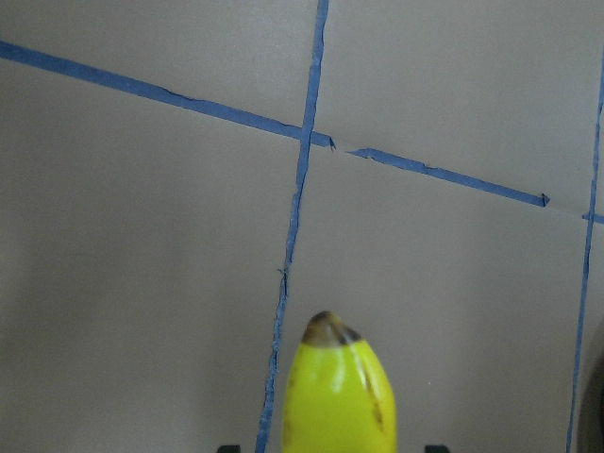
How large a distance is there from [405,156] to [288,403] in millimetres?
289

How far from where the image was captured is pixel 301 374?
0.515 feet

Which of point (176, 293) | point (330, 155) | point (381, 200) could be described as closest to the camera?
point (176, 293)

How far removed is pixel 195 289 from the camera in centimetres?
31.1

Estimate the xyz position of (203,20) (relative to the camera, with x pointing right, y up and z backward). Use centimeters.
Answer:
(-7.1, 14.9, -31.2)

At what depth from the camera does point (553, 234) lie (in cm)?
49.5

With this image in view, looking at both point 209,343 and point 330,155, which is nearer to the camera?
point 209,343

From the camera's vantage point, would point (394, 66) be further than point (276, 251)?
Yes

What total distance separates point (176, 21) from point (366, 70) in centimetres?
16.0

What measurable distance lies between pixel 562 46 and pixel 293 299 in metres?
0.43

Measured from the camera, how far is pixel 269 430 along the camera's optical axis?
0.34 metres

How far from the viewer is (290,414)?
0.15 metres

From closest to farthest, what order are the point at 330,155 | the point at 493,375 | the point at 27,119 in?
the point at 27,119
the point at 330,155
the point at 493,375

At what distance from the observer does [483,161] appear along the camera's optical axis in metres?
0.44

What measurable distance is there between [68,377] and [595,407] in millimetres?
582

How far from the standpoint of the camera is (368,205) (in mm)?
379

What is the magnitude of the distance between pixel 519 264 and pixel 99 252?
1.338 ft

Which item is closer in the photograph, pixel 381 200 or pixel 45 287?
pixel 45 287

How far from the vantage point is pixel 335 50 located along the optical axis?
362 millimetres

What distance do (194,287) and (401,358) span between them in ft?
0.66

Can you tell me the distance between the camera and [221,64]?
319 mm

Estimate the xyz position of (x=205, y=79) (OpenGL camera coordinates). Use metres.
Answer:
(-0.069, 0.107, -0.313)

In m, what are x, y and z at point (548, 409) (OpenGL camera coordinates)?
(0.278, -0.203, -0.493)
